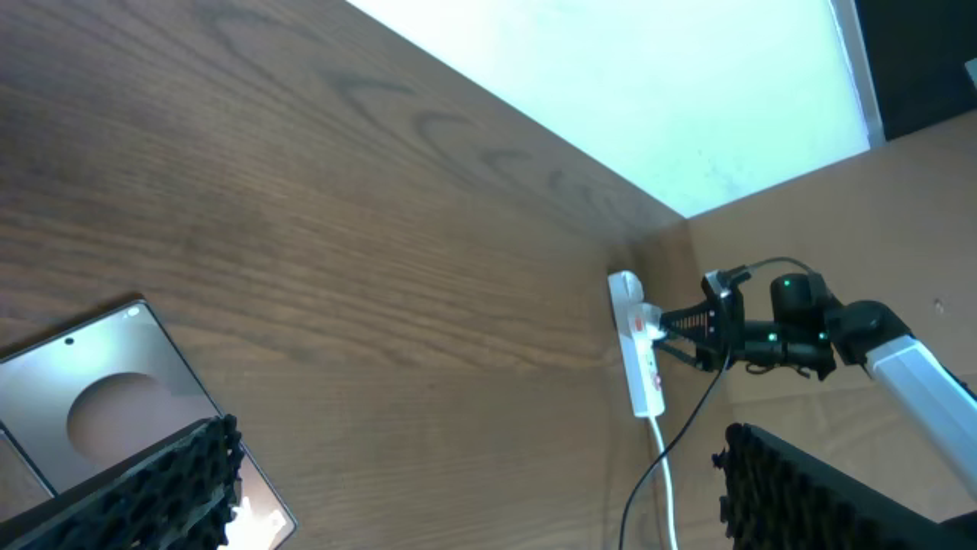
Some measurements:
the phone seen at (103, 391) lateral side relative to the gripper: Left
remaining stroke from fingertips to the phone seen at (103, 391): 128 mm
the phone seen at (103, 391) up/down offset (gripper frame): Down: 91 mm
